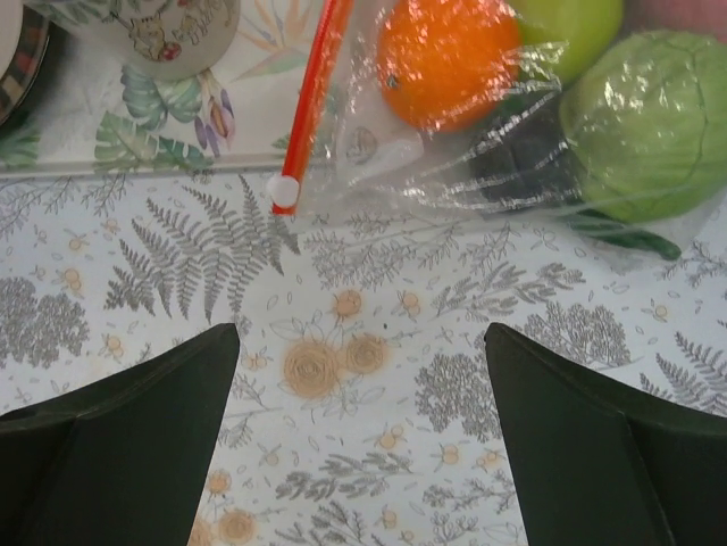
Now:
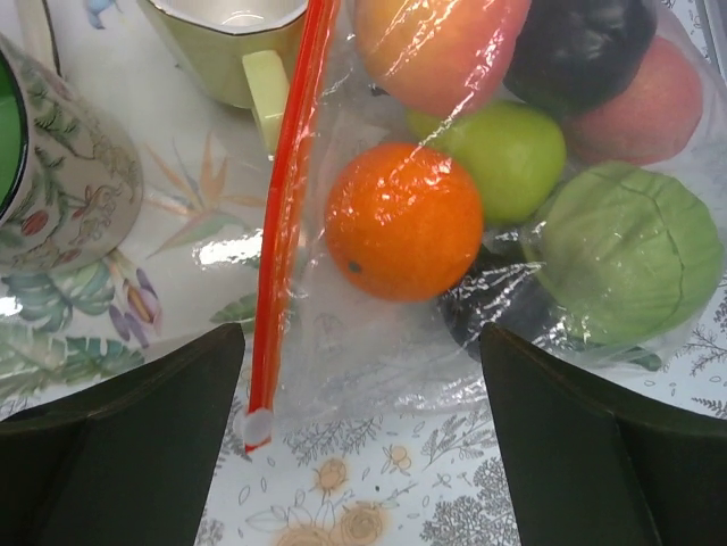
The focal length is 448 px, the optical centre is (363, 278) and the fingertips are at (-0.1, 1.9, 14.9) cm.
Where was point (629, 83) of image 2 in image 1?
out of view
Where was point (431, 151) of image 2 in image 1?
out of view
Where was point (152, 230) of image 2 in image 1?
[240, 58]
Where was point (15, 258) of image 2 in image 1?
[132, 22]
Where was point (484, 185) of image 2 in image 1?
[527, 30]
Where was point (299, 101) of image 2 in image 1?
out of view
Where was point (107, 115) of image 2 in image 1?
out of view
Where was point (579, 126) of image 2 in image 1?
[646, 2]
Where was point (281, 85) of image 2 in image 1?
out of view
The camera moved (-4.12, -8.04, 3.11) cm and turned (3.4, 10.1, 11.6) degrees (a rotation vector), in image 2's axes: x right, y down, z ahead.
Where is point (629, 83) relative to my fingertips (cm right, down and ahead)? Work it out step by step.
Match in image 1: out of view, so can't triangulate
Estimated depth ~ 21.2 cm
Right of the camera ~ 12.8 cm
Down from the camera ~ -9.3 cm
From the fingertips = (right, down, depth) - fingertips = (12.8, -9.3, 21.2) - (-0.1, 1.9, 14.9) = (12.9, -11.2, 6.3) cm
Between the fingers? no
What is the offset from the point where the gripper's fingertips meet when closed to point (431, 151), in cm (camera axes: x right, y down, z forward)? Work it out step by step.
Match in image 1: out of view, so can't triangulate
Estimated depth ~ 18.5 cm
Right of the camera = (x - centre x) * depth / focal length = (431 - 363) * 18.5 / 448 = 2.8 cm
Down from the camera = (y - centre y) * depth / focal length = (151 - 278) * 18.5 / 448 = -5.2 cm
From the fingertips = (right, down, depth) - fingertips = (2.8, -5.2, 18.5) - (-0.1, 1.9, 14.9) = (2.9, -7.1, 3.6) cm
Between the fingers? no
